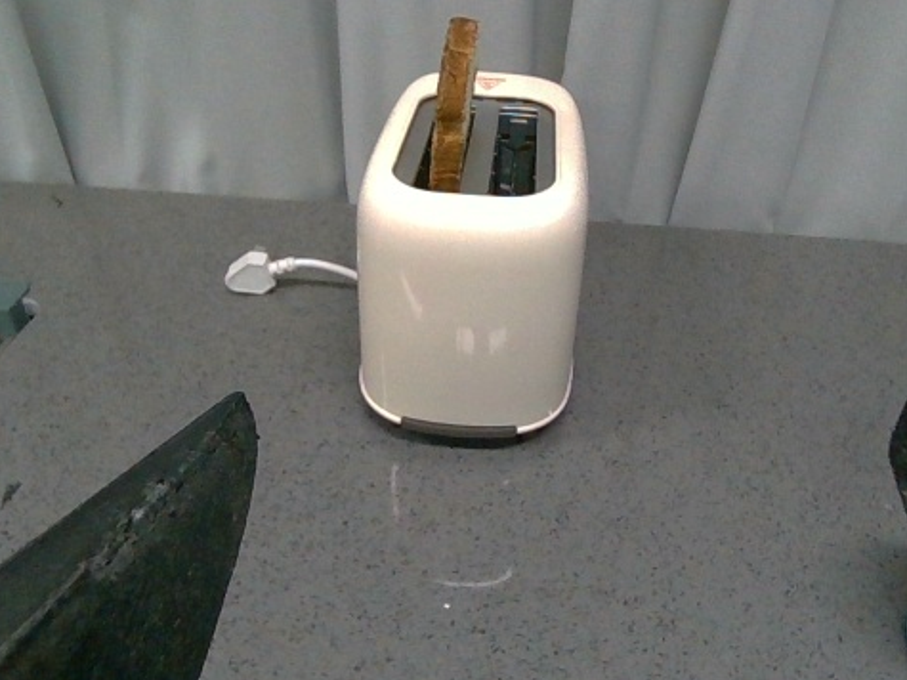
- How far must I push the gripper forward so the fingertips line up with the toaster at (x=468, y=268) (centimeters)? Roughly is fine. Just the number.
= 27
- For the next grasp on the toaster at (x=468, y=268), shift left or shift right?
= left
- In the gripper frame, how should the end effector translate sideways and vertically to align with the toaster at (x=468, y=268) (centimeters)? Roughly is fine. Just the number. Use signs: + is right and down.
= -2, 12
